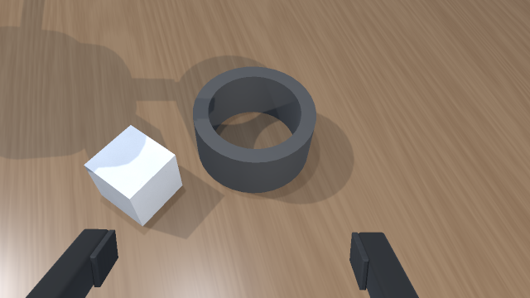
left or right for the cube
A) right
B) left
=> B
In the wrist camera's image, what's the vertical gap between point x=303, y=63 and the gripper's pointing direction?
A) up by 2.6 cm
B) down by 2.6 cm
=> A
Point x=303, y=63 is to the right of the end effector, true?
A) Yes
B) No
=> A
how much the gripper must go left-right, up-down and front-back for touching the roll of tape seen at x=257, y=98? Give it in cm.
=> right by 0.3 cm, up by 0.1 cm, forward by 25.4 cm
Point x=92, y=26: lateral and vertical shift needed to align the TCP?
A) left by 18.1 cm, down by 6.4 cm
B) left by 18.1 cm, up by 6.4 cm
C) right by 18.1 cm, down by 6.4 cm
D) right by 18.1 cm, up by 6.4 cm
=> B
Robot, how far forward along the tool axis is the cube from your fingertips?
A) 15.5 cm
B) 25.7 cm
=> A
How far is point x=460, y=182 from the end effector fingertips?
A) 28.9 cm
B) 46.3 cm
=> A
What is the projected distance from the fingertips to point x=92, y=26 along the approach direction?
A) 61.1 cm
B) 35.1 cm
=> B
